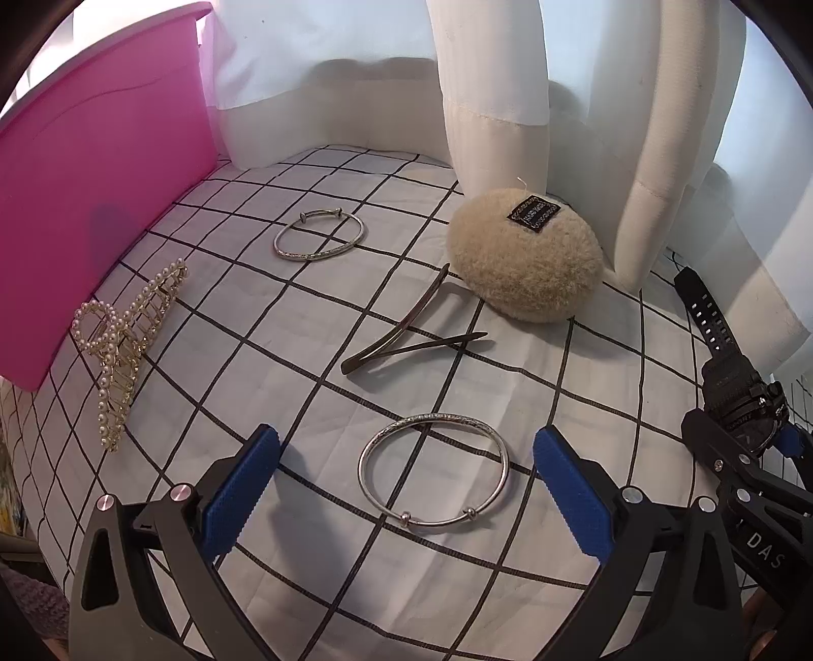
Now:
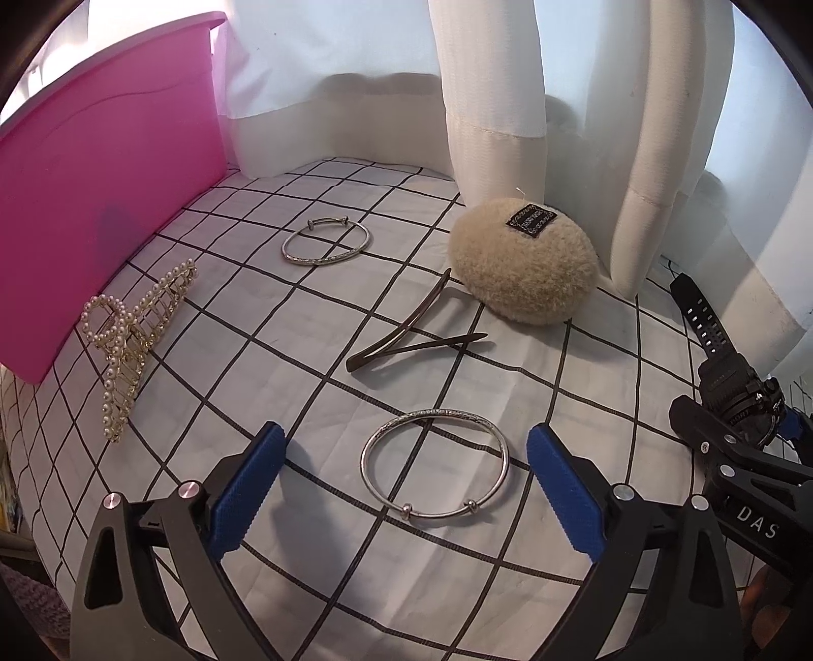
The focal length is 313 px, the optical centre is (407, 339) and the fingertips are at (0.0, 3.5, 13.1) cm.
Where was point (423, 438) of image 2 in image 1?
[422, 442]
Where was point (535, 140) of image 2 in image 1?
[538, 127]
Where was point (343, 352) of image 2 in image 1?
[338, 352]
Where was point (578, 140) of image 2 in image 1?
[581, 127]
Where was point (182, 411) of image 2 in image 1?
[178, 415]
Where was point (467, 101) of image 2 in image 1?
[466, 87]
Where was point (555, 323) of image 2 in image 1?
[557, 320]
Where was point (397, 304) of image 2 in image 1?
[394, 301]
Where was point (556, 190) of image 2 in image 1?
[558, 178]
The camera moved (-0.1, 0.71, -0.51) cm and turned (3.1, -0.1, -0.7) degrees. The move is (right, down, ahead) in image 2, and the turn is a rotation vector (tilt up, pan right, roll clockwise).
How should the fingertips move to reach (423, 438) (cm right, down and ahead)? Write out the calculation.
Match in image 1: (422, 442)
Lens distortion: small
With the camera's turn undone = (422, 442) rotated by (-3.1, 0.1, 0.7) degrees = (421, 461)
Parallax in y = 461 - 438 = 23 px
Pixels from centre = 461 - 339 = 122 px
Depth = (focal length * move down - pixels from centre * move ahead) / parallax = (313 * 0.71 - 122 * (-0.51)) / 23 = (222.23 - (-62.22)) / 23 = 284.45 / 23 = 12.4 cm
Right of the camera = (x - centre x) * depth / focal length = (423 - 407) * 12.4 / 313 = 0.6 cm
Down from the camera = (y - centre y) * depth / focal length = (438 - 339) * 12.4 / 313 = 3.9 cm
Offset = (right, down, depth) - fingertips = (0.6, 3.9, 12.4) - (0.0, 3.5, 13.1) = (0.6, 0.4, -0.7) cm
Between the fingers? yes
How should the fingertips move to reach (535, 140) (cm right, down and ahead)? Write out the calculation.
Match in image 1: (538, 127)
Lens distortion: too large to triangulate
Depth ≈ 12.6 cm
Right of the camera ≈ 6.6 cm
Down from the camera ≈ -10.2 cm
Offset = (right, down, depth) - fingertips = (6.6, -10.2, 12.6) - (0.0, 3.5, 13.1) = (6.6, -13.7, -0.5) cm
Between the fingers? no
